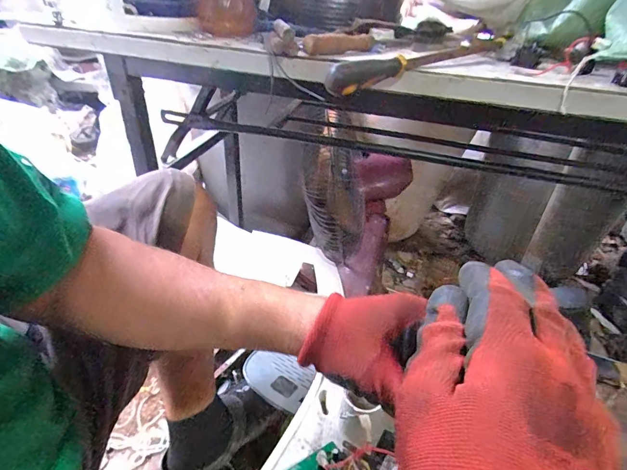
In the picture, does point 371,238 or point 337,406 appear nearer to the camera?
point 337,406

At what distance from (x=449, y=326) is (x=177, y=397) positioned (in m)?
0.538

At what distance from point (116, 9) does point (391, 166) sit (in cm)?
67.3

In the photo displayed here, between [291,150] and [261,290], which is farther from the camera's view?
[291,150]

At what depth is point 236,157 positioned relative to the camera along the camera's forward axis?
1000 mm

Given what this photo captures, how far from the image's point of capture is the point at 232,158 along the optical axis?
3.279 feet

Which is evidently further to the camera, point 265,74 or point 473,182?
point 473,182

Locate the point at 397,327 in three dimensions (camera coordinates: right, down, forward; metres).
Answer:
(0.059, 0.066, 0.265)

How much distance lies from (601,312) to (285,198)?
3.189 feet

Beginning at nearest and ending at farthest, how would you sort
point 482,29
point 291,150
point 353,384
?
point 353,384, point 482,29, point 291,150

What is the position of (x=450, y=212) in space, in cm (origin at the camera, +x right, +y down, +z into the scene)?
(57.2, -9.5, 156.1)

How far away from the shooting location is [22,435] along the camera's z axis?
0.242m

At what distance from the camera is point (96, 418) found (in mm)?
328

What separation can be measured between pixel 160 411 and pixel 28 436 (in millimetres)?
652

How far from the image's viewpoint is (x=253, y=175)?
117.4 centimetres

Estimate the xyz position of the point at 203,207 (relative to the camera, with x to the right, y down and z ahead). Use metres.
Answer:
(-0.157, -0.040, 0.537)

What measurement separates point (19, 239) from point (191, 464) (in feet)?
1.704

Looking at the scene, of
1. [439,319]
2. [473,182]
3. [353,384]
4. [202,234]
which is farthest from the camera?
[473,182]

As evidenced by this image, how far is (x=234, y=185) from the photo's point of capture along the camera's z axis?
1048 millimetres

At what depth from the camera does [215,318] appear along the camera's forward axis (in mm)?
307

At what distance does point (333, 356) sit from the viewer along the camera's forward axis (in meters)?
0.268

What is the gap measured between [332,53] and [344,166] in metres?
0.520

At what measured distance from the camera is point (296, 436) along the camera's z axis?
0.439 meters
